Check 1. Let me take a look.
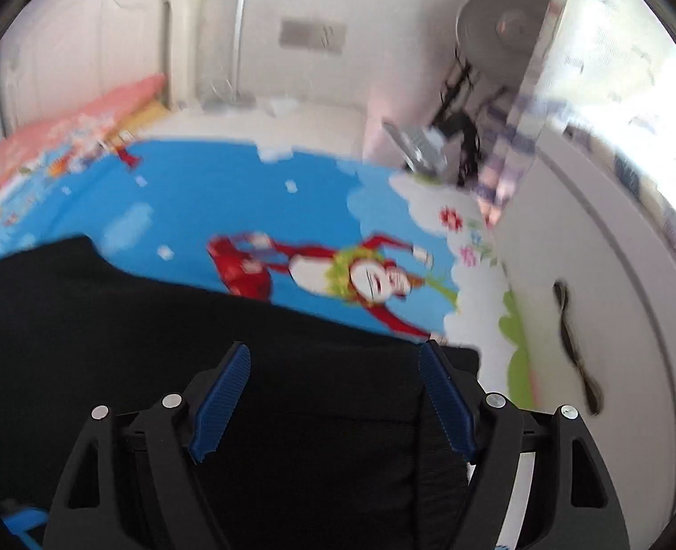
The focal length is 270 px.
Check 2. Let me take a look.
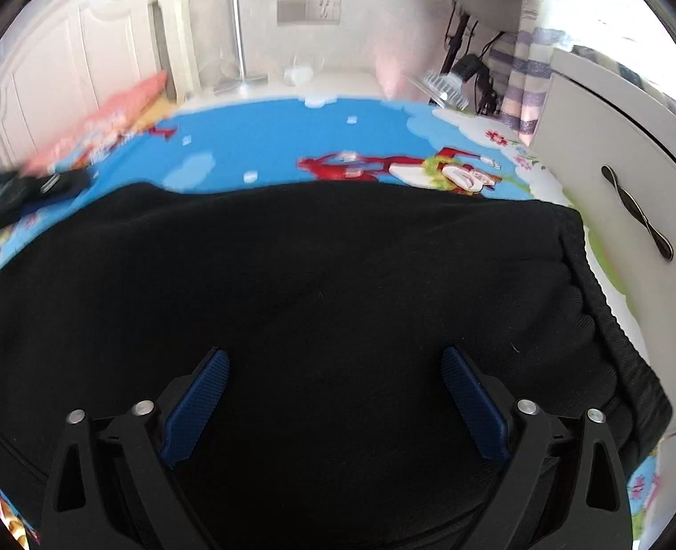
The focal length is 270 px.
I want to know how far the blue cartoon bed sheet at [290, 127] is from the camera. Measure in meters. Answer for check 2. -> 0.281
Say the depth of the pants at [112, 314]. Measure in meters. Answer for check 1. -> 0.145
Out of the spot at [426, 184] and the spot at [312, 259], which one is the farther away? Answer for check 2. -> spot at [426, 184]
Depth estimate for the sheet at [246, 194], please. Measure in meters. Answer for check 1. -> 0.291
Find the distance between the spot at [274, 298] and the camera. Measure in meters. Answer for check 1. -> 0.215
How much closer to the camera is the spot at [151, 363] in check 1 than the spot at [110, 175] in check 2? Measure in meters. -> 0.108
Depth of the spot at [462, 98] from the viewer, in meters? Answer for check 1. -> 0.505
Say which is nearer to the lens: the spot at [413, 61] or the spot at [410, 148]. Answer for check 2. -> spot at [410, 148]
